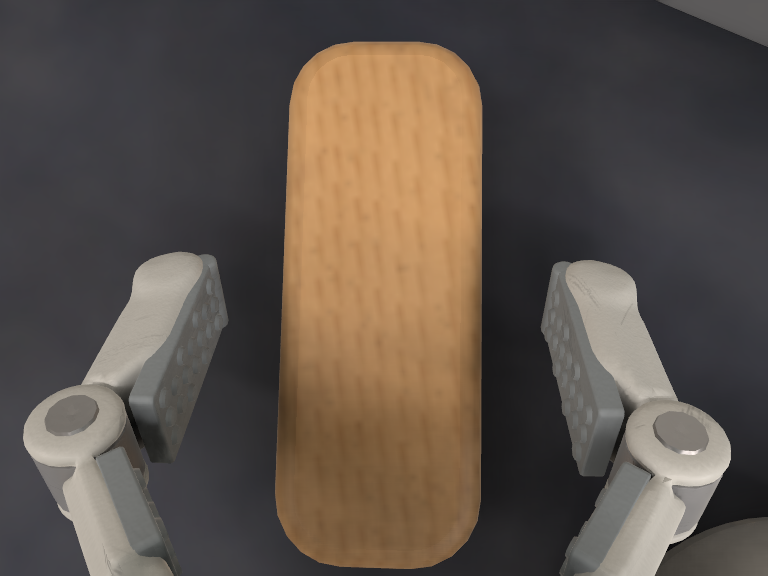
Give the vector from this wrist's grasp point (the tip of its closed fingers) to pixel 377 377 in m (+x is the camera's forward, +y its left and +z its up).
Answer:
(-0.002, 0.001, -0.012)

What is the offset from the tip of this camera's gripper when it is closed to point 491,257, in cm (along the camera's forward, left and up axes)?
(3.3, -2.4, 1.0)

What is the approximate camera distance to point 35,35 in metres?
0.16

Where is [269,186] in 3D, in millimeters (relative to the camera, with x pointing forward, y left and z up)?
(158, 26, 23)

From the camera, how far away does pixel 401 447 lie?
116mm

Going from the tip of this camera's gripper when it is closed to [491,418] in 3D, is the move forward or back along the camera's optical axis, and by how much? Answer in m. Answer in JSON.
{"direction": "forward", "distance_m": 0.029}

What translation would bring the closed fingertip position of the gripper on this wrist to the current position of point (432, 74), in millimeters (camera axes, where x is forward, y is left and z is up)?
(3, -9, 42)

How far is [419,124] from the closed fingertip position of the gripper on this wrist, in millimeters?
33

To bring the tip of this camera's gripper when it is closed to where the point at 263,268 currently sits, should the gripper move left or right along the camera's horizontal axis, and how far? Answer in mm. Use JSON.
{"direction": "left", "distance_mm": 27}

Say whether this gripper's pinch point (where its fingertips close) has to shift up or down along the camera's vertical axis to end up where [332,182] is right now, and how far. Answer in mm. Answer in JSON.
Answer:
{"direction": "up", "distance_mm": 22}

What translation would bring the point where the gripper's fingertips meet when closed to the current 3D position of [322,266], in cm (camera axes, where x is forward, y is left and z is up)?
(0.0, 1.1, 0.7)

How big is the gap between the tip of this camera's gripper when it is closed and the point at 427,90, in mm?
40

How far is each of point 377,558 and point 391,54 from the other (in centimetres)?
8.9

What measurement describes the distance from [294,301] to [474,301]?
0.03 meters

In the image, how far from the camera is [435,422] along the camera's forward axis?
11.6cm

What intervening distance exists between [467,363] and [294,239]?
0.123 feet

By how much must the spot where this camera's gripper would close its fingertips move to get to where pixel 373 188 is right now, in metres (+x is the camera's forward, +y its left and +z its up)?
(0.001, 0.002, 0.021)

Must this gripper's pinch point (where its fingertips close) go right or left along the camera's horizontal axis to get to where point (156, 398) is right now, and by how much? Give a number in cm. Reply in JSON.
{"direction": "left", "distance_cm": 3.2}

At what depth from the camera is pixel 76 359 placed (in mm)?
155

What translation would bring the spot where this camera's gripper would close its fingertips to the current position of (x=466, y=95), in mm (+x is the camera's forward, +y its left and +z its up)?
(3, -15, 38)
